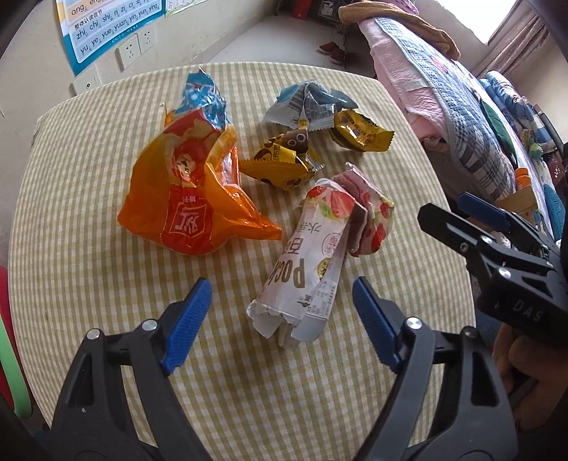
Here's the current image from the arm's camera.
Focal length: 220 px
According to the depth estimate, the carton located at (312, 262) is 115 millimetres from the camera.
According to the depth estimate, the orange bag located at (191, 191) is 124 millimetres from the camera.
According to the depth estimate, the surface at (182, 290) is 133 millimetres from the camera.
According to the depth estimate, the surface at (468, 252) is 81 millimetres from the camera.
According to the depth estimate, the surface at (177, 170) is 119 millimetres from the camera.
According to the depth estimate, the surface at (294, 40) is 1148 millimetres from the camera.
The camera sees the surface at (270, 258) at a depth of 155 millimetres.
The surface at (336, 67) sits 1084 millimetres from the camera.
